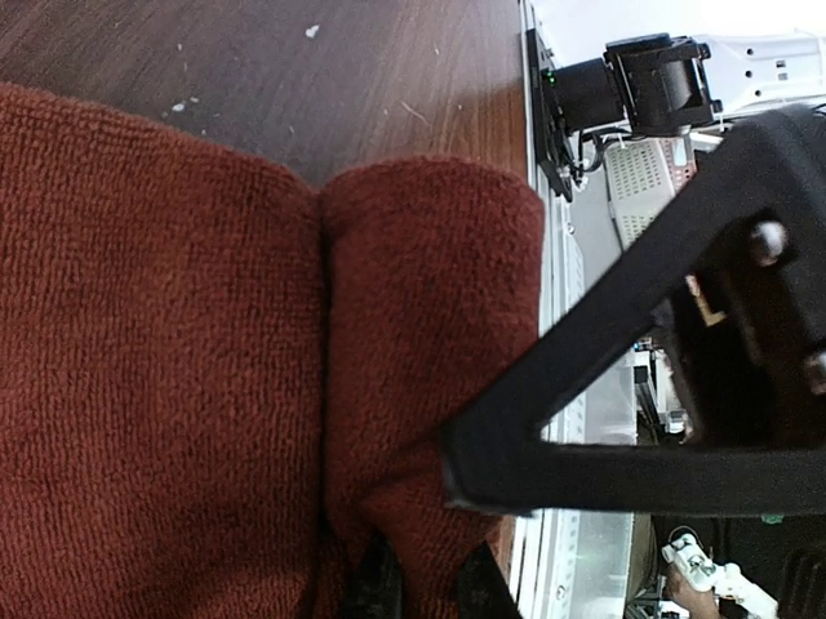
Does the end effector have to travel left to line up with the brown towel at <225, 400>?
Yes.
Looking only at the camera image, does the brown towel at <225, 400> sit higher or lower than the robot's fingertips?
Higher.
